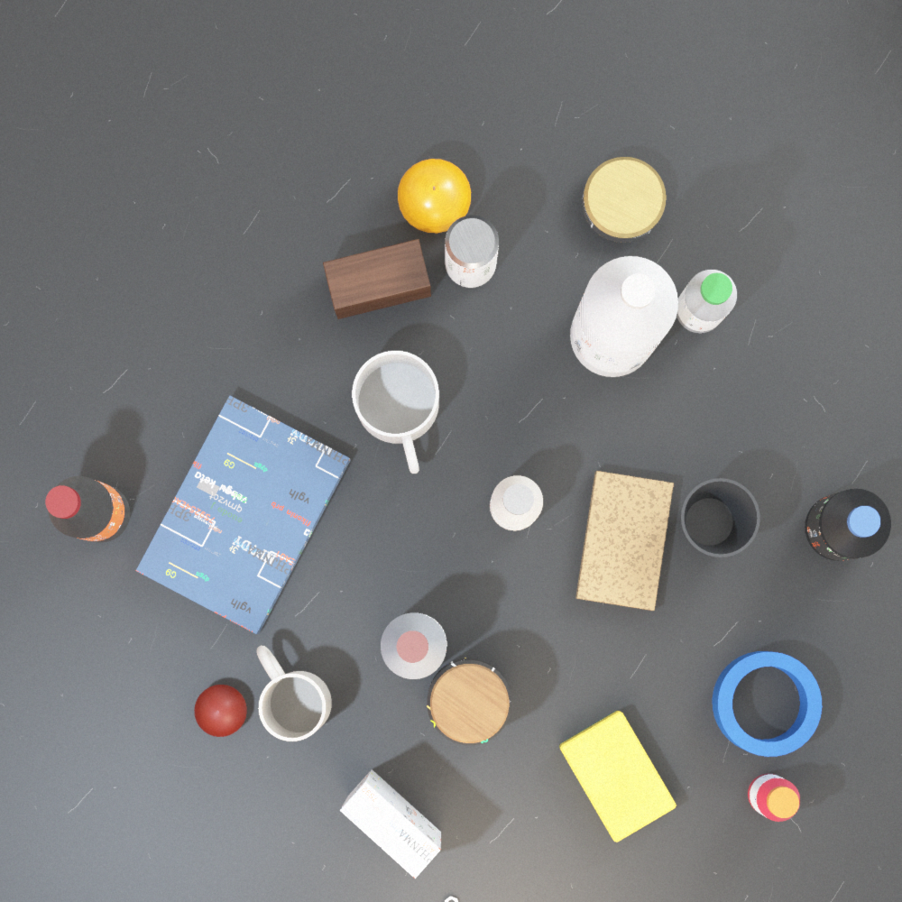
> Where along the depth axis is the mug located at column 291, row 701, counting from the camera? Tell me briefly.
Roughly 2.23 m.
> Quick one: depth of the bottle located at column 87, row 510? Tell me briefly.
2.08 m or so.
> How far would I have to move to get from pixel column 654, row 227 to the mug located at column 291, row 701 in a straight line? Tell me briefly.
Straight line: 0.62 m.
> What's the camera depth reading for pixel column 654, row 227? Tell me briefly.
Roughly 2.27 m.
> Quick one: depth of pixel column 152, row 470? Answer in a sentence.
The camera is 2.26 m from pixel column 152, row 470.
